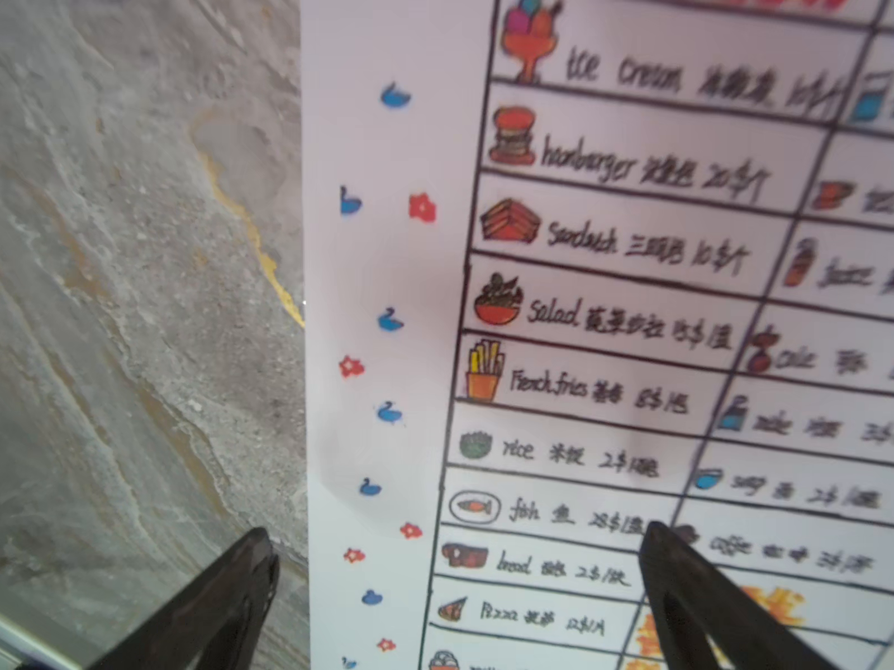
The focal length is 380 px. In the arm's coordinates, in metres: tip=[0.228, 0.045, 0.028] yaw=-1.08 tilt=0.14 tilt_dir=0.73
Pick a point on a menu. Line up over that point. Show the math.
Menu: at (654, 215)
Going straight down, the gripper lands at: (460, 490)
Error right in the picture ≈ 0.044 m
Error up in the picture ≈ 0.073 m
Picture right, in the arm's axes = (cos(yaw), sin(yaw)) = (cos(-1.08), sin(-1.08)) = (0.471, -0.882)
Picture up, in the arm's axes = (-sin(yaw), cos(yaw)) = (0.882, 0.471)
Move = error right · picture right + error up · picture up = 0.044 · (0.471, -0.882) + 0.073 · (0.882, 0.471) = (0.085, -0.004) m
Target = tip + move = (0.228, 0.045) + (0.085, -0.004) = (0.313, 0.041) m
Length of the move = √(0.085² + (-0.004)²) = 0.085 m
Lined up to begin with (within 0.02 m)? 0.085 ≥ 0.02, so no
